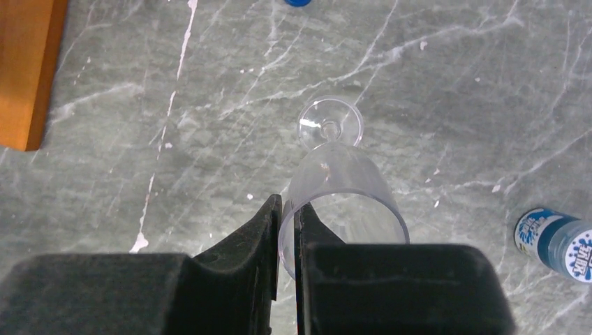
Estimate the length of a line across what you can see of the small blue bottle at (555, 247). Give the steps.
Actual size ≈ 6.2 cm
Edges: (549, 267), (566, 214)
Apparent size = √((566 - 549)² + (267 - 214)²) = 56 px
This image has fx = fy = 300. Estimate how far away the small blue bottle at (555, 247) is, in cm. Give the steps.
Depth = focal length · actual size / apparent size = 300 · 6.2 / 56 = 33.2 cm
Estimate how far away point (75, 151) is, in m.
0.350
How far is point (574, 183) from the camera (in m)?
0.368
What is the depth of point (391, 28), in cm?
34.0
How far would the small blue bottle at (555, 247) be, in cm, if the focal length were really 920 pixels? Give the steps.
Depth = focal length · actual size / apparent size = 920 · 6.2 / 56 = 101.9 cm
